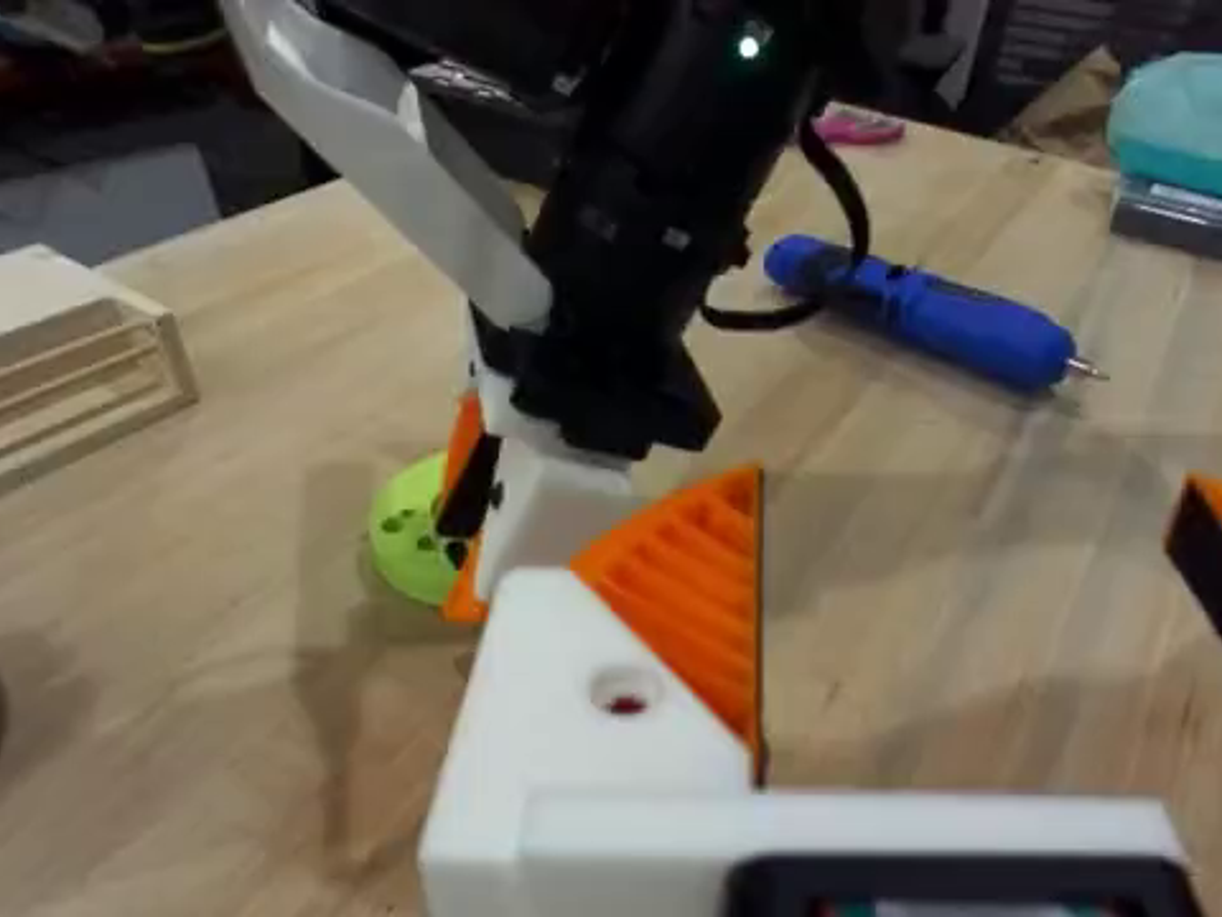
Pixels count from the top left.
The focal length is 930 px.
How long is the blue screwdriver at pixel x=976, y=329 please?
221 mm
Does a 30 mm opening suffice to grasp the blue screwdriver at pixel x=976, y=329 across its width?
no
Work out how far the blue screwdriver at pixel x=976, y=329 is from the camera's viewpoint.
537 mm
